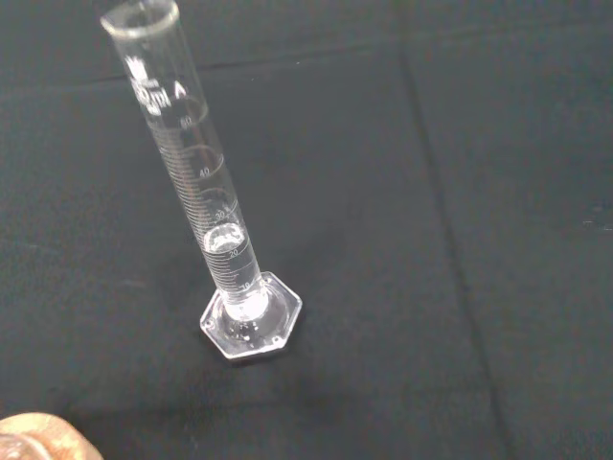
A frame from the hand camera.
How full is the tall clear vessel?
Partly full

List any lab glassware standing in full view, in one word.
Cylinder

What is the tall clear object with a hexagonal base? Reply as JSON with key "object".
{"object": "graduated cylinder"}

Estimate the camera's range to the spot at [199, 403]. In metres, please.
0.321

